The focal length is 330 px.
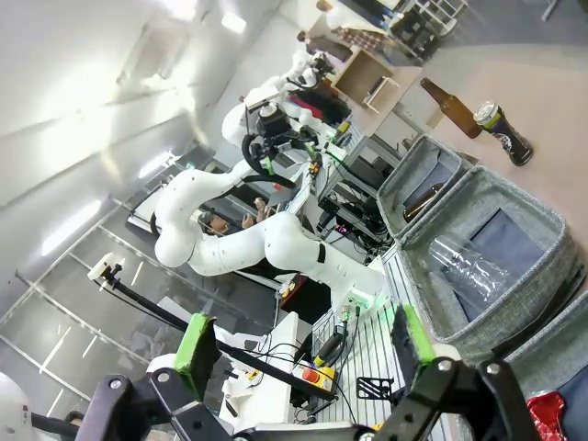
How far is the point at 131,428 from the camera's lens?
8.6 cm

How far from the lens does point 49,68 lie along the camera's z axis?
1740 millimetres

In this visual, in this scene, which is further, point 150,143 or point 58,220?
point 150,143

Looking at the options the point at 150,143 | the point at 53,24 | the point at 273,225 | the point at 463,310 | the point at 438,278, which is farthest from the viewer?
the point at 150,143

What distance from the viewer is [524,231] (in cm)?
44.9

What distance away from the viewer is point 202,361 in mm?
119

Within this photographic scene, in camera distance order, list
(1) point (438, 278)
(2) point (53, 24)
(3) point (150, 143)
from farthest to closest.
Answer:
1. (3) point (150, 143)
2. (2) point (53, 24)
3. (1) point (438, 278)

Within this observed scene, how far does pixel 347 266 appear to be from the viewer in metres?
1.02

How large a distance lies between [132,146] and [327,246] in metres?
3.33

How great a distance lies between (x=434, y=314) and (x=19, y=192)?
305.4 centimetres

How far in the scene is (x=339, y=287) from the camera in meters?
1.03

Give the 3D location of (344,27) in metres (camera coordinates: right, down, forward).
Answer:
(0.735, -2.918, 4.215)

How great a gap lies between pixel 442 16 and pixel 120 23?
430.6cm

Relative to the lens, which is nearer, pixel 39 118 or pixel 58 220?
pixel 39 118

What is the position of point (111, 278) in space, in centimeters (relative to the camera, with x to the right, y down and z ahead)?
(-37.1, 10.3, 60.5)

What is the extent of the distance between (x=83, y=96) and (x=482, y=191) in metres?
2.95

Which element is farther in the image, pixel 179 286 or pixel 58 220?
pixel 179 286

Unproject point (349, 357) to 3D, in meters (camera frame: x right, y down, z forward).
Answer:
(0.167, 0.392, 0.950)

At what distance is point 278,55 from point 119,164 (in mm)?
2944

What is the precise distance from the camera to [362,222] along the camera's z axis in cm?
253.4

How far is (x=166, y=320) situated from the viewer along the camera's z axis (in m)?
0.63

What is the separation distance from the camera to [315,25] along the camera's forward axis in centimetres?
426.6

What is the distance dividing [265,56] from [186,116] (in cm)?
162.3
